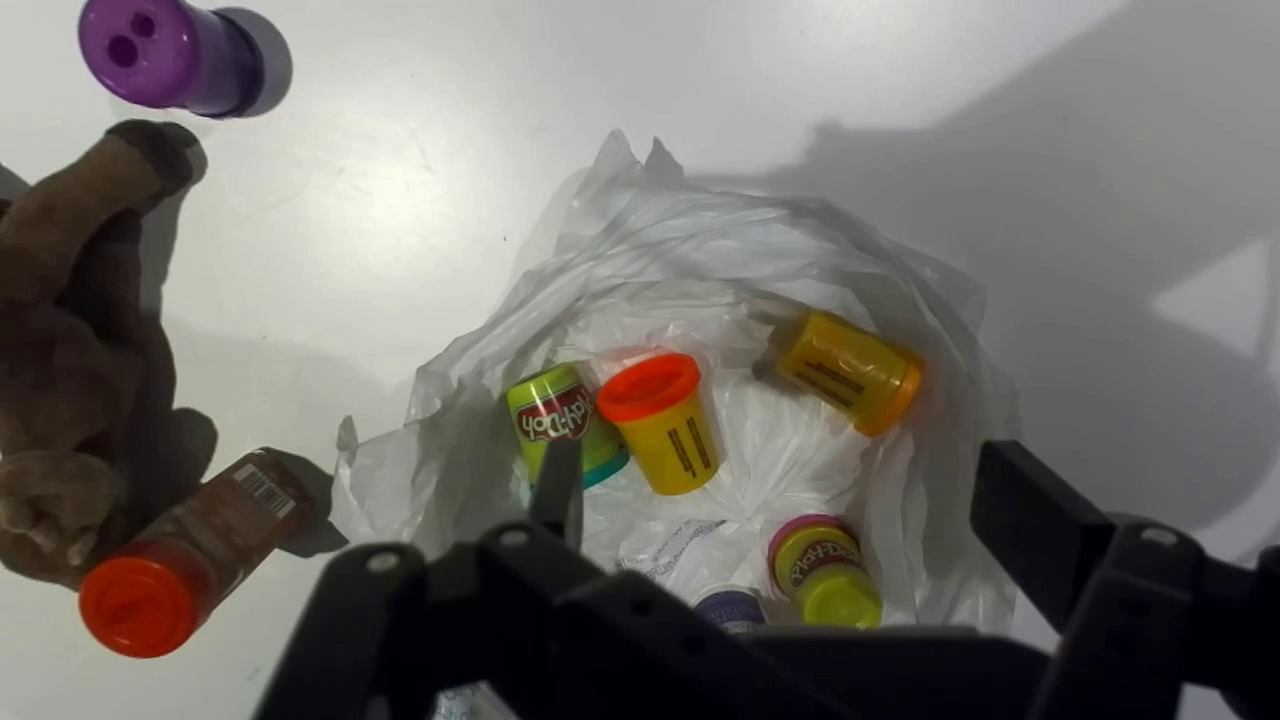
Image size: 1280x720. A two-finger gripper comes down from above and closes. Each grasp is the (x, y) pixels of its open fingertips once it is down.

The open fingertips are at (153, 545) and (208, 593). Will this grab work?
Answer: No

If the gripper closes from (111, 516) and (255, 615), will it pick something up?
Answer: Yes

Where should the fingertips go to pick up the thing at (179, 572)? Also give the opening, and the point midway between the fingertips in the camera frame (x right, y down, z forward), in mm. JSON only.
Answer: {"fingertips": [[118, 515], [241, 620]], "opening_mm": 65, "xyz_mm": [-193, 85, 306]}

